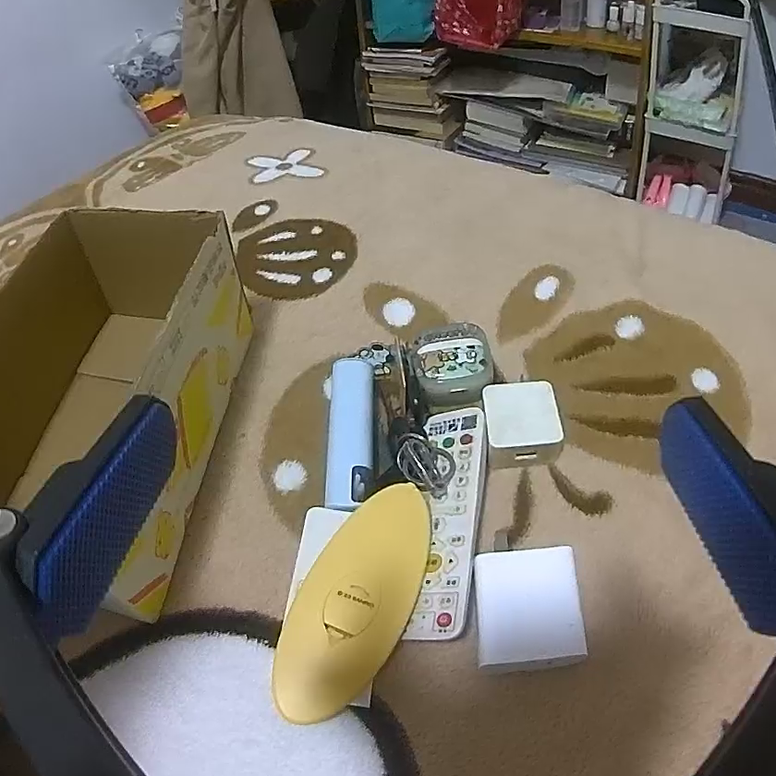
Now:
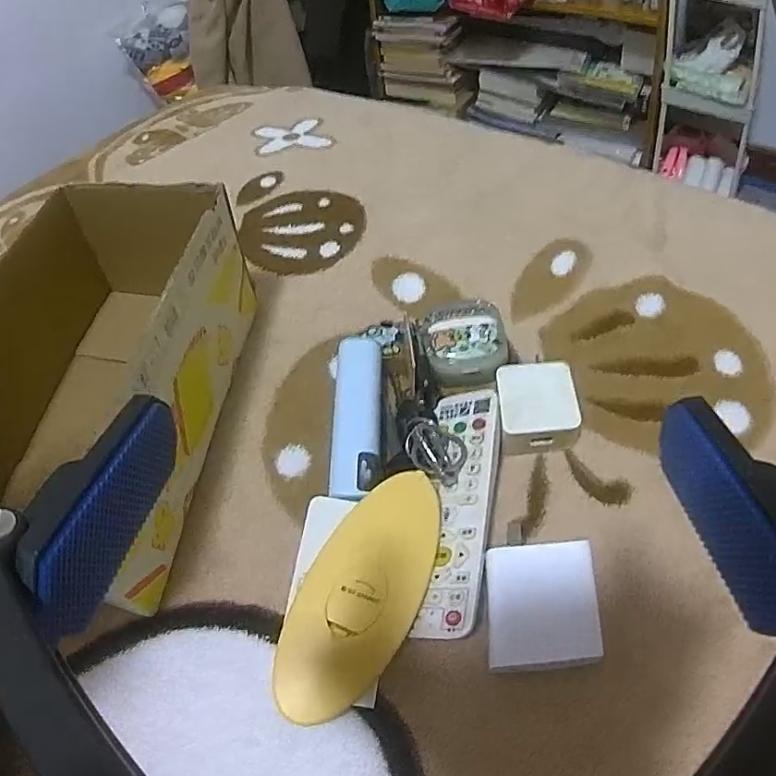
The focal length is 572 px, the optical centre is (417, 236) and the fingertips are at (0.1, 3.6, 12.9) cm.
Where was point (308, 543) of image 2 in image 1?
[305, 552]
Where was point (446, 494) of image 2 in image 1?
[436, 505]
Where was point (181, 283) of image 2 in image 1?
[185, 305]
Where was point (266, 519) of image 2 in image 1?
[264, 529]
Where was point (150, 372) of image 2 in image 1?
[155, 390]
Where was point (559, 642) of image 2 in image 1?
[546, 641]
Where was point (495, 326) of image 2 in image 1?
[481, 348]
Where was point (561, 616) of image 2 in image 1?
[547, 618]
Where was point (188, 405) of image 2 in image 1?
[190, 421]
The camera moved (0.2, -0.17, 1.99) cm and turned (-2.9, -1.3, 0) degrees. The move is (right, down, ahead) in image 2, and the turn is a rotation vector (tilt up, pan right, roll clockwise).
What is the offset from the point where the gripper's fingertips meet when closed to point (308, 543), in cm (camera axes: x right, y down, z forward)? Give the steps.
Match in image 1: (305, 552)
Lens distortion: too large to triangulate
Estimated depth ≈ 25.5 cm
Right of the camera ≈ -5.5 cm
Down from the camera ≈ 15.5 cm
From the fingertips = (right, down, depth) - fingertips = (-5.5, 15.5, 25.5) - (0.1, 3.6, 12.9) = (-5.6, 11.9, 12.6) cm
Between the fingers? no
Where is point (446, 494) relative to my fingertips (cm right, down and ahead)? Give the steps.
Match in image 1: (436, 505)
Lens distortion: too large to triangulate
Estimated depth ≈ 27.9 cm
Right of the camera ≈ 1.5 cm
Down from the camera ≈ 13.6 cm
From the fingertips = (right, down, depth) - fingertips = (1.5, 13.6, 27.9) - (0.1, 3.6, 12.9) = (1.4, 10.0, 15.0) cm
Between the fingers? no
